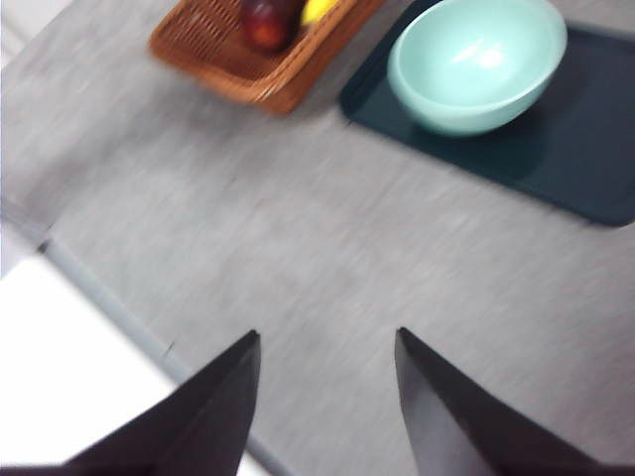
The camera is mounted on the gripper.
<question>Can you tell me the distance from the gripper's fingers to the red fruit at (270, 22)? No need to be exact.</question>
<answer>It's 41 cm.</answer>
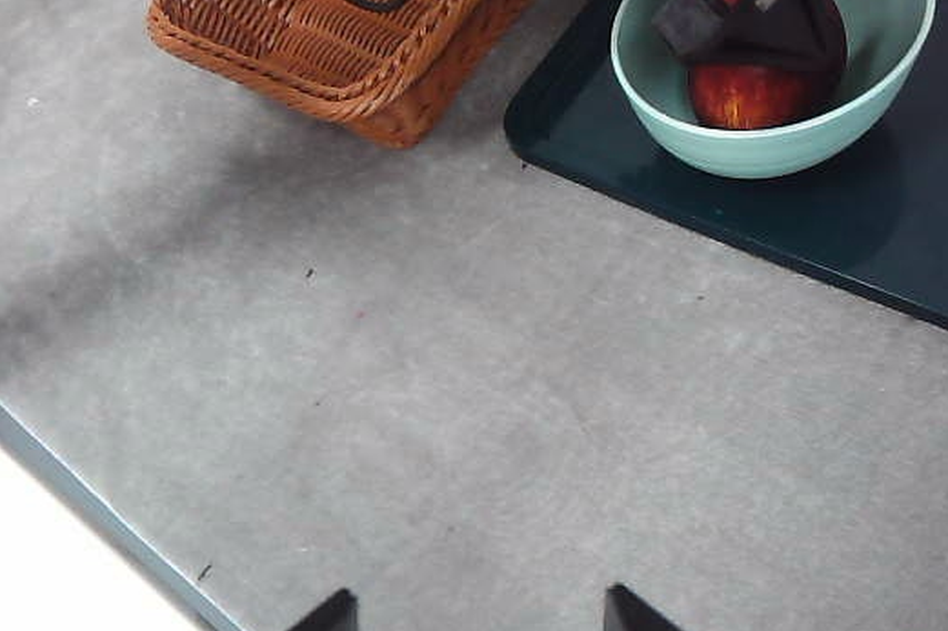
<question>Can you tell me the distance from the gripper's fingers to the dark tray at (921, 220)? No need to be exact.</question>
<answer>It's 29 cm.</answer>
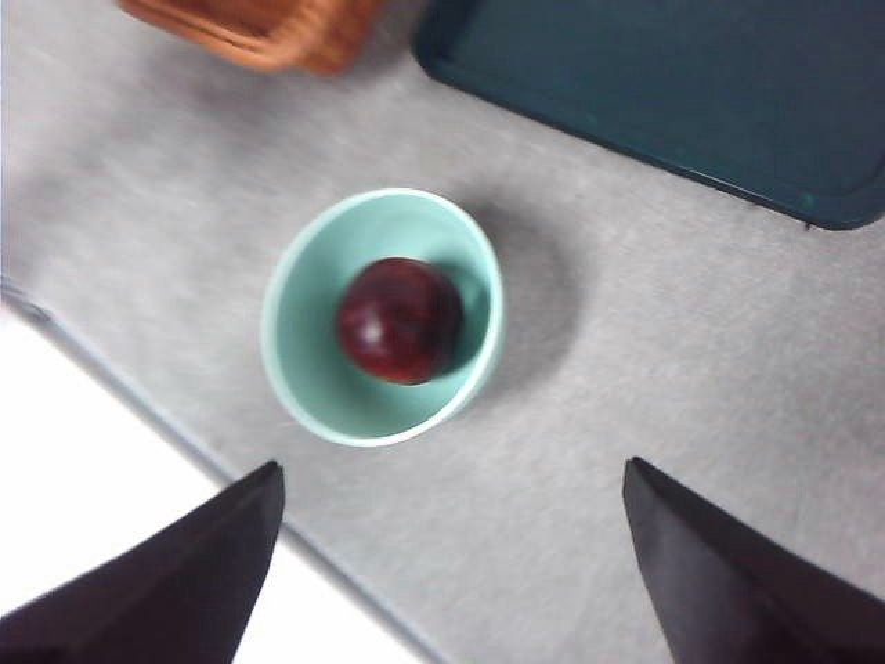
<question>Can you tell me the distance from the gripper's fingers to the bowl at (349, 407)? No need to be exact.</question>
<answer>It's 19 cm.</answer>
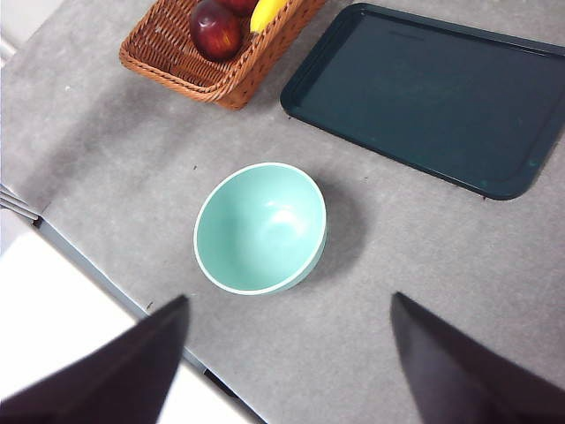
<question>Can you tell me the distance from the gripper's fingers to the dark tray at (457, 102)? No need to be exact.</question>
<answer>It's 33 cm.</answer>
